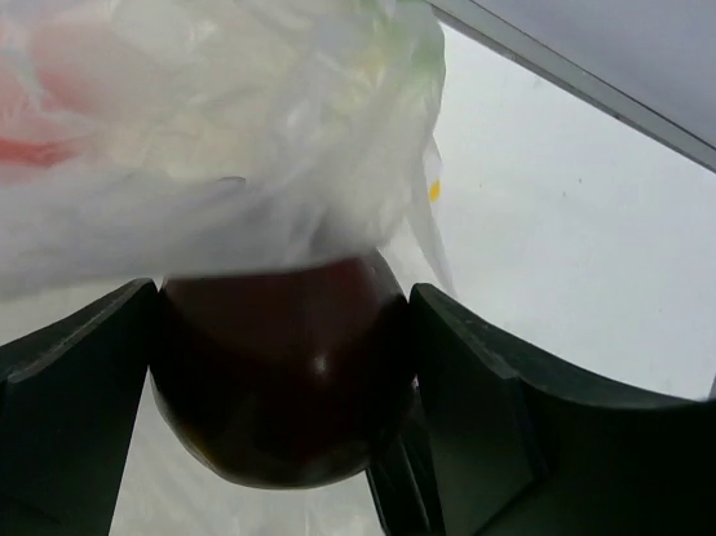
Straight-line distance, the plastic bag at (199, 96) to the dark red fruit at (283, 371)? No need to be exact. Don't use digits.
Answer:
Twenty-two centimetres
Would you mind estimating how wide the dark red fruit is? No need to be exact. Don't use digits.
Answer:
Seven centimetres
